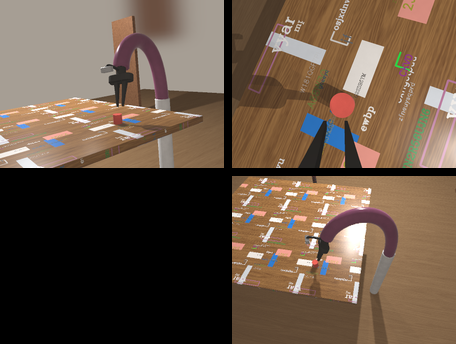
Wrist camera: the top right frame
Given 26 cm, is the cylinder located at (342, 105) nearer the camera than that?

Yes.

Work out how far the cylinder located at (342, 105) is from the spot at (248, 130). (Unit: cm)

21.5

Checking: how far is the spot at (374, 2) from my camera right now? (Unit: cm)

24.1

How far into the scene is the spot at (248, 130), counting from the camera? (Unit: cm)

24.0

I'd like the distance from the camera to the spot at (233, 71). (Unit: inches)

39.9

